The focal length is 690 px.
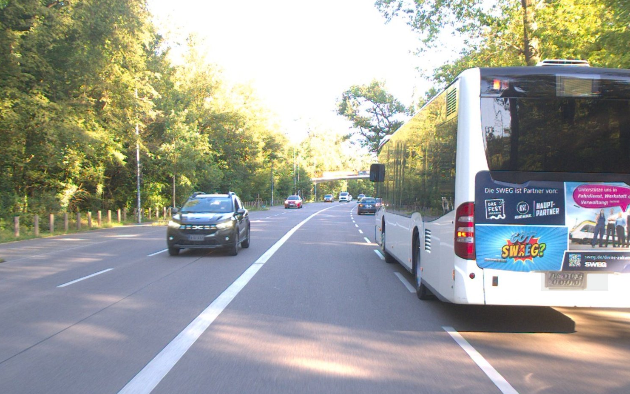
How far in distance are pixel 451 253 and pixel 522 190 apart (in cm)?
161

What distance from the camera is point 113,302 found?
10353mm

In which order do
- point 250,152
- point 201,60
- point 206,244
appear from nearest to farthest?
point 206,244, point 201,60, point 250,152

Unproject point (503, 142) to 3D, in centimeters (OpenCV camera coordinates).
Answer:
(181, -50, 657)

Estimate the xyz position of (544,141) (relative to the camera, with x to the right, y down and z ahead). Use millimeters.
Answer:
(2208, -505, 6576)

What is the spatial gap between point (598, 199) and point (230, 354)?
388 centimetres

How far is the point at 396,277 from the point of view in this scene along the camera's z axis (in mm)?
13804

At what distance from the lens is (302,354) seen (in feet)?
22.7

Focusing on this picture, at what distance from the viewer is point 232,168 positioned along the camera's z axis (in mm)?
69604

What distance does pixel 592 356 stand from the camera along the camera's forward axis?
6911 mm

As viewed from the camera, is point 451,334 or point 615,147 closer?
point 615,147

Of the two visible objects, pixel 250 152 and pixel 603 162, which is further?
pixel 250 152

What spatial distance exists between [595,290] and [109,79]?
102 ft

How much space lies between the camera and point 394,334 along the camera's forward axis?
799 cm

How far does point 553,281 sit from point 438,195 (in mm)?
2590

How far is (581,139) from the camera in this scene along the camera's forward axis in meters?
6.53

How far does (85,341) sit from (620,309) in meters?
5.54

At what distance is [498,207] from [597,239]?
99 cm

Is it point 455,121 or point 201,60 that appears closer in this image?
point 455,121

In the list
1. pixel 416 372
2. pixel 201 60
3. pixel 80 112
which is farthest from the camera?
pixel 201 60

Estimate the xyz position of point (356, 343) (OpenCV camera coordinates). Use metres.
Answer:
(0.45, 1.50, 7.39)

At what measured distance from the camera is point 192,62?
218ft

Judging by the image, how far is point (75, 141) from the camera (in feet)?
100
